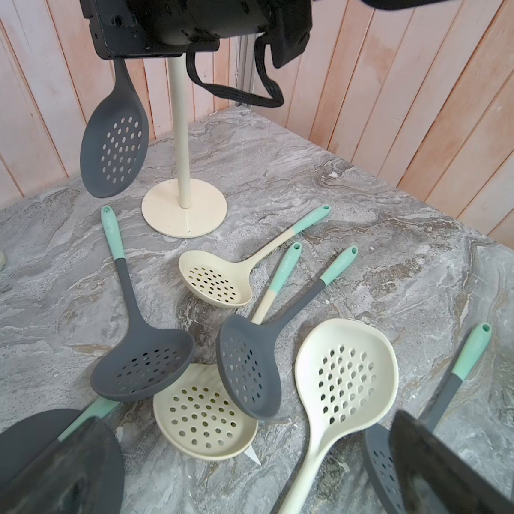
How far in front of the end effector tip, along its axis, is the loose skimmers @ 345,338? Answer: Approximately 7.6 in.
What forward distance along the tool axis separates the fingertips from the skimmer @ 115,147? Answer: 9.4 in from the fingertips.
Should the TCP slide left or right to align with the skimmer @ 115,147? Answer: left
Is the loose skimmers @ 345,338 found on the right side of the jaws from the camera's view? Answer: yes
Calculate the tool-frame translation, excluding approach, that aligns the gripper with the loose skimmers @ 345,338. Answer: You'd move 4.3 in to the right and 5.2 in down.
